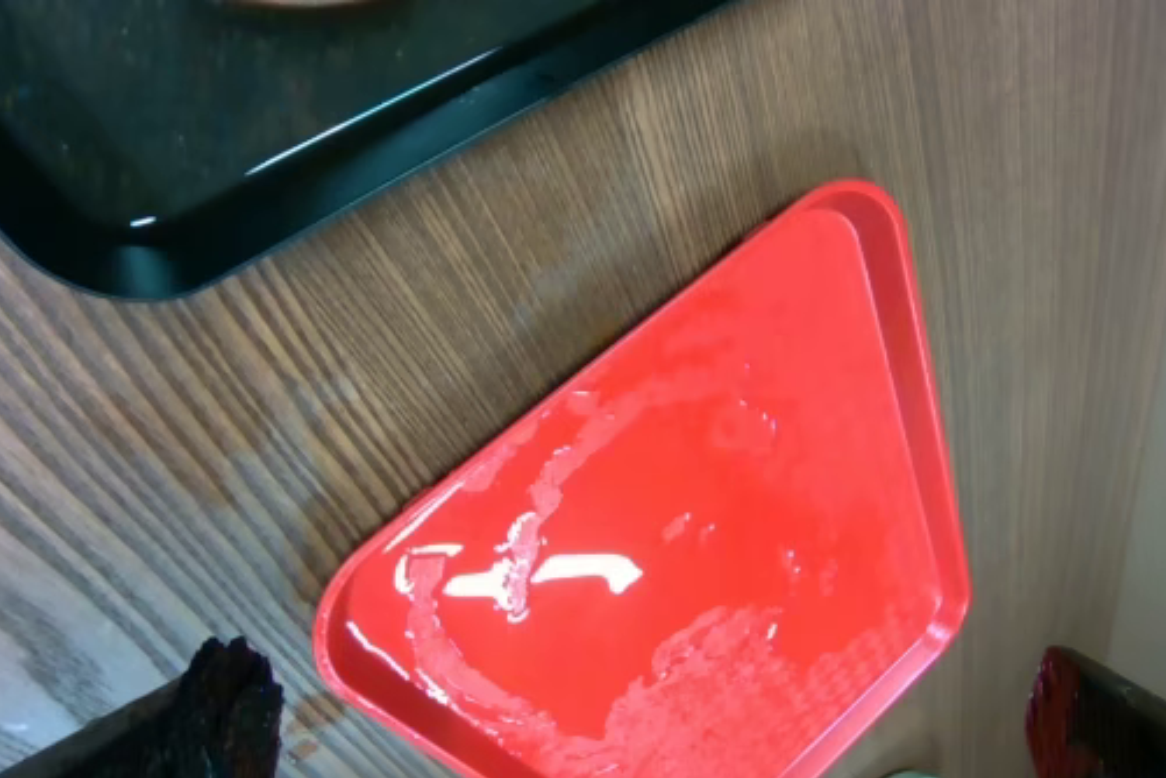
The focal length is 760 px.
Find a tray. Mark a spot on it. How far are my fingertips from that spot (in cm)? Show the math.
Where the fingertips would meet: at (645, 689), depth ≈ 9.5 cm
Tray: at (643, 613), depth ≈ 37.3 cm
Ahead = object depth - fingertip depth = 37.3 - 9.5 = 27.8 cm
Right of the fingertips ≈ -0.4 cm
Down from the fingertips ≈ 6.1 cm
Straight-line distance = sqrt(ahead^2 + right^2 + down^2) = sqrt(27.8^2 + (-0.4)^2 + 6.1^2) = 28.5 cm
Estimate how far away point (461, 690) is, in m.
0.329
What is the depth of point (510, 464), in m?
0.291
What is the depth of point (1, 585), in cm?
21.5
